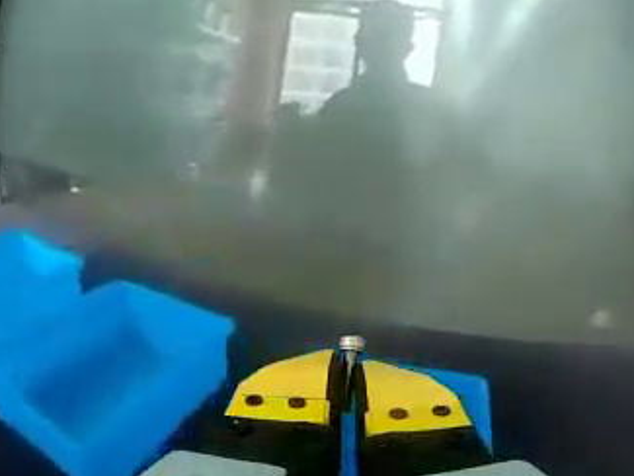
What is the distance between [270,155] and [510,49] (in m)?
0.27

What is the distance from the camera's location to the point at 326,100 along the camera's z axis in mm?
401

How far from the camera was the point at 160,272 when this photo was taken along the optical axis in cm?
48.3

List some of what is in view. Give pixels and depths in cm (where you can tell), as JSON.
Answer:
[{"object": "frosted glass wall", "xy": [529, 112]}, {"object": "small screw", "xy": [350, 350], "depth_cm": 12.6}]

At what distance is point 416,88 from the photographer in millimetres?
370

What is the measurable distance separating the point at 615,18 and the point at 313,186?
0.36m

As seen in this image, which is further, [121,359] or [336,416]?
[121,359]

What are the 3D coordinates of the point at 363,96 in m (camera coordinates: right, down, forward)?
(0.046, -0.139, 0.388)

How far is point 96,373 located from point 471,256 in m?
0.36

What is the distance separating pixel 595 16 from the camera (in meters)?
0.29

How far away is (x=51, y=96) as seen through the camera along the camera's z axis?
0.53 meters

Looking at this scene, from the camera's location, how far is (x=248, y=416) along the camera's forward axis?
81mm

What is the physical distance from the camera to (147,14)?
0.44m

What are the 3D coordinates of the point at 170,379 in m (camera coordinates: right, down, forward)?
(-0.086, 0.085, 0.223)

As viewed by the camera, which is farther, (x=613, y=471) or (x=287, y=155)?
(x=287, y=155)

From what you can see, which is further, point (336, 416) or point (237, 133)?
point (237, 133)

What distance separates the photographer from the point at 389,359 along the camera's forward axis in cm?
36.0

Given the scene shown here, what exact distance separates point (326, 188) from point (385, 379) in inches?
13.28
